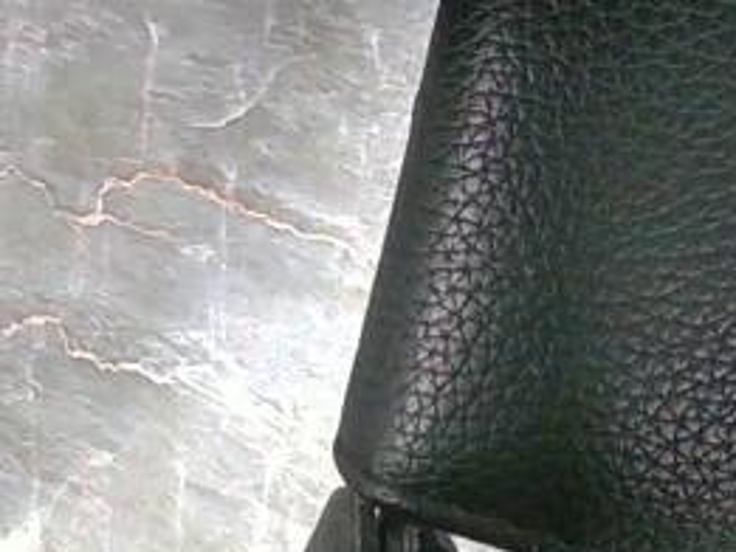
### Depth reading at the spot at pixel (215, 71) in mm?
The spot at pixel (215, 71) has a depth from the camera of 186 mm.

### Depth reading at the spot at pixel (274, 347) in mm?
The spot at pixel (274, 347) has a depth from the camera of 189 mm.

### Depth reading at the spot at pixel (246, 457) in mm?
The spot at pixel (246, 457) has a depth from the camera of 195 mm.

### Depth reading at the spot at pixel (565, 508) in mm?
The spot at pixel (565, 508) has a depth from the camera of 123 mm.

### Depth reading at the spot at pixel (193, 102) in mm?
The spot at pixel (193, 102) has a depth from the camera of 188 mm.

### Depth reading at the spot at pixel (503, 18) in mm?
The spot at pixel (503, 18) has a depth from the camera of 123 mm.

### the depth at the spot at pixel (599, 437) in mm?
From the lens, the spot at pixel (599, 437) is about 121 mm away.

